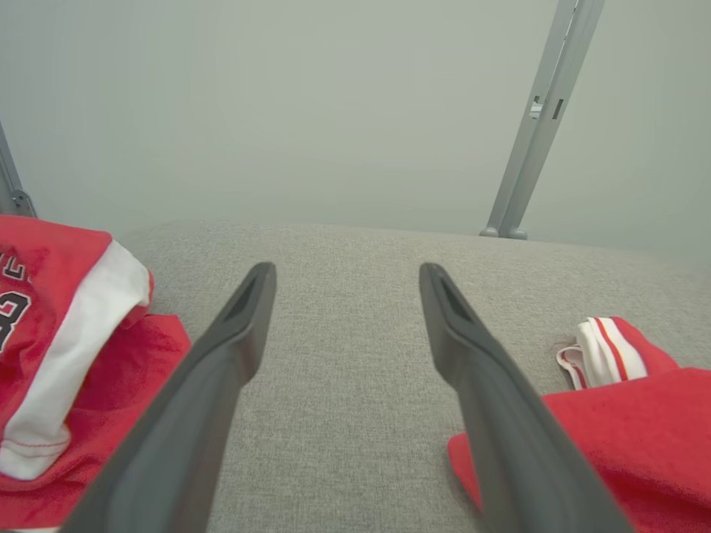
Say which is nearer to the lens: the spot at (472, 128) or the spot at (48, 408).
the spot at (48, 408)

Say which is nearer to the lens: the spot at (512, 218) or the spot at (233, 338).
the spot at (233, 338)

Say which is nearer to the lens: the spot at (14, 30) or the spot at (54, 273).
the spot at (54, 273)

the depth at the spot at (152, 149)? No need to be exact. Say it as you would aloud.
six hundred fifty-six millimetres

